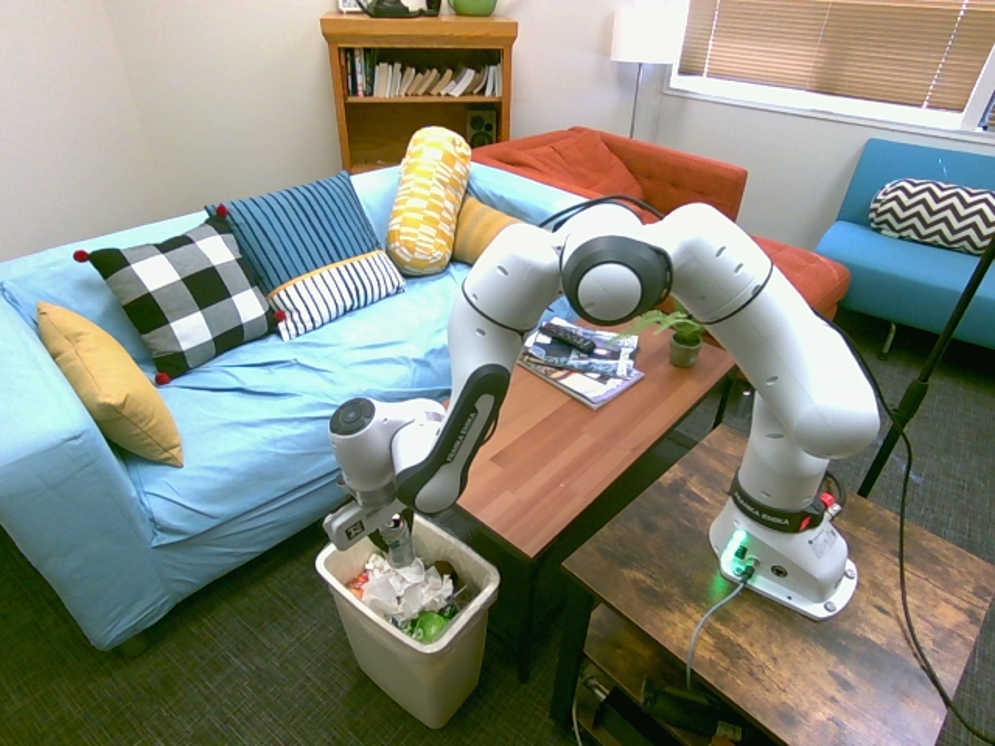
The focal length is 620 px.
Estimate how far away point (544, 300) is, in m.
0.77
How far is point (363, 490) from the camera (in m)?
0.94
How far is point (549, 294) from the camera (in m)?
0.77
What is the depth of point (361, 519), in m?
1.00
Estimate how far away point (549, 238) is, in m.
0.76
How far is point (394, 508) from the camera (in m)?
1.04
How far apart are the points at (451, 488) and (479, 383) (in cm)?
16.9
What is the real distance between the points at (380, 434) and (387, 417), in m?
0.03
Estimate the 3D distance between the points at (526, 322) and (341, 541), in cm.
48.5
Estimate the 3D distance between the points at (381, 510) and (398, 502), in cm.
3.3
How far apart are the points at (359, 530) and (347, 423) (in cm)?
22.6
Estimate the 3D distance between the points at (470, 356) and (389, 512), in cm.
38.0
